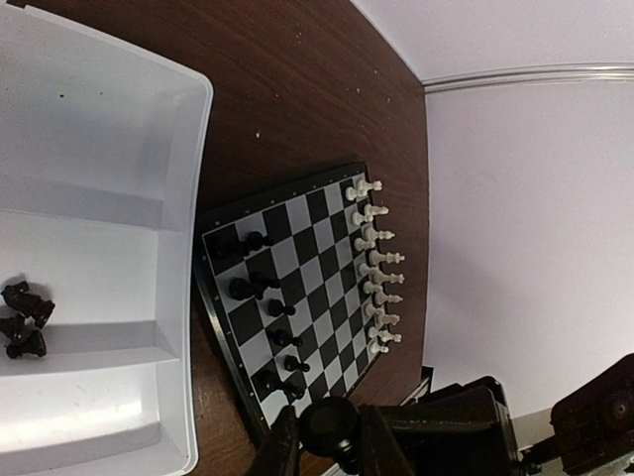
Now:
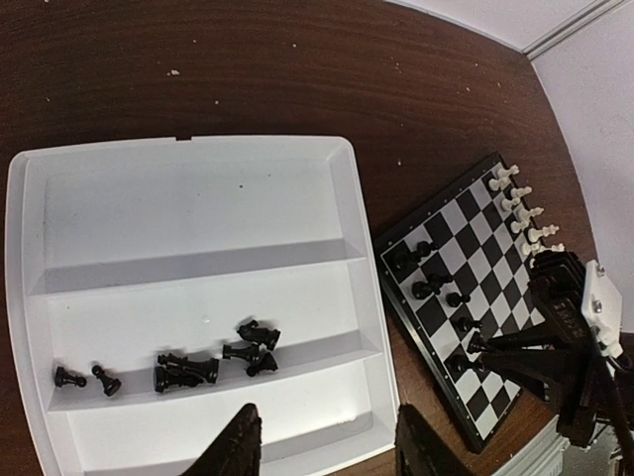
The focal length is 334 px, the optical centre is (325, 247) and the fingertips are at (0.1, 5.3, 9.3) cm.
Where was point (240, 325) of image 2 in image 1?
[6, 285]
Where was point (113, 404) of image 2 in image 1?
out of view
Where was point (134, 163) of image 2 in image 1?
out of view
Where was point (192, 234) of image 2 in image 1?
out of view
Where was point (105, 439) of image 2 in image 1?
out of view
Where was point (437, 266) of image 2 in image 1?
[265, 265]
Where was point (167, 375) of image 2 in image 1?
out of view
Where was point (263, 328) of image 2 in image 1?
[34, 295]
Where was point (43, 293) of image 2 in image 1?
out of view
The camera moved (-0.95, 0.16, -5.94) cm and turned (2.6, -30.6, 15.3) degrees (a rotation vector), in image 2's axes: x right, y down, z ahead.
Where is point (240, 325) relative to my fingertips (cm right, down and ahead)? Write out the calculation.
Same point in image 1: (6, 285)
Lens distortion: too large to triangulate
Estimated depth ≈ 24.8 cm
Right of the camera ≈ -6.6 cm
Down from the camera ≈ 6.0 cm
From the fingertips = (right, down, depth) − fingertips = (-6.6, 6.0, 24.8) − (0.1, 5.3, 9.3) = (-6.7, 0.7, 15.5) cm
Between the fingers? no
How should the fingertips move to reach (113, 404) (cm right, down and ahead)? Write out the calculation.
Same point in image 1: out of view, so can't triangulate
Estimated depth ≈ 18.5 cm
Right of the camera ≈ -15.0 cm
Down from the camera ≈ 11.0 cm
From the fingertips = (right, down, depth) − fingertips = (-15.0, 11.0, 18.5) − (0.1, 5.3, 9.3) = (-15.1, 5.7, 9.2) cm
Between the fingers? no
